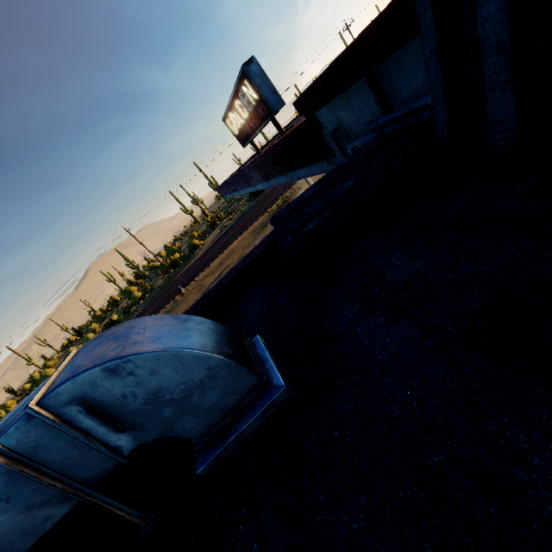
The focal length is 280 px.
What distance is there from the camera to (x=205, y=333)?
1.30m

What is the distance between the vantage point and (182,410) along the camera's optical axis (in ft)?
3.76

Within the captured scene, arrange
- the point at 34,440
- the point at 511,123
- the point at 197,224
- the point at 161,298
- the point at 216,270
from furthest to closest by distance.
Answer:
the point at 197,224
the point at 161,298
the point at 216,270
the point at 511,123
the point at 34,440

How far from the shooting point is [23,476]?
1021mm

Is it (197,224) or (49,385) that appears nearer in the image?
(49,385)

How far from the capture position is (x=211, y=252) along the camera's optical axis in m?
29.1

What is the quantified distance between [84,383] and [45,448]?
11.4 inches

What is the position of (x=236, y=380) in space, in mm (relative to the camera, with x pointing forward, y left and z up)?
(1187, 169, -451)

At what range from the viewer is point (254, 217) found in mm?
27125

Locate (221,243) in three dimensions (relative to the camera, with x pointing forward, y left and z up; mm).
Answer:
(29031, 5761, 3402)

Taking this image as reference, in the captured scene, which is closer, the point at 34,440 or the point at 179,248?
the point at 34,440

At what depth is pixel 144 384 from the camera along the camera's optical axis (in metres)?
1.07

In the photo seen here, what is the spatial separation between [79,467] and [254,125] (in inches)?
455

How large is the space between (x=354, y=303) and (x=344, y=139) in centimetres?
267

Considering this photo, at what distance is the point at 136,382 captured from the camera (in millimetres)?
1062

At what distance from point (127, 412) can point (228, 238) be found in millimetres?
27812

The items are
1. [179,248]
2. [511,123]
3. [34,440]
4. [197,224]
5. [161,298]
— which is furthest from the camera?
[197,224]

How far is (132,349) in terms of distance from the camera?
1.07 metres

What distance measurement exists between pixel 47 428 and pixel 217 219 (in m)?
46.1

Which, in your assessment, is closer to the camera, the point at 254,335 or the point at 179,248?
the point at 254,335

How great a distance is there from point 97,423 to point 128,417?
0.10 m

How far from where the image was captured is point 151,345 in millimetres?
1099

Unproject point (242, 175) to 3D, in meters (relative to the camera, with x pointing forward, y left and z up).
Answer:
(8.47, 1.02, 3.08)
